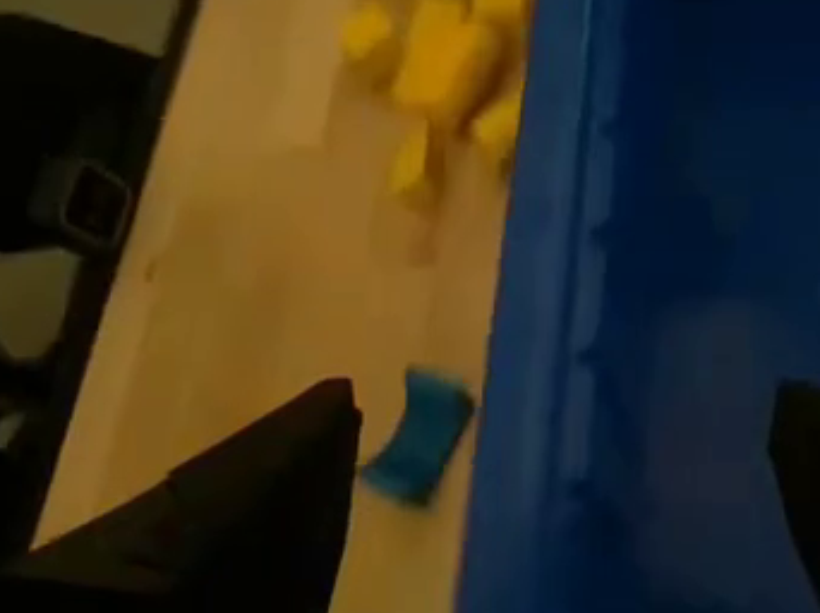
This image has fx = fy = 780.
(1) Would the gripper need to travel left to come in line with the yellow cube seen at [372, 51], which stays still?
Solution: Yes.
(2) Picture the gripper moving 20 centimeters forward the way it points: would its fingertips end up short of the yellow cube seen at [372, 51]?
Solution: Yes.
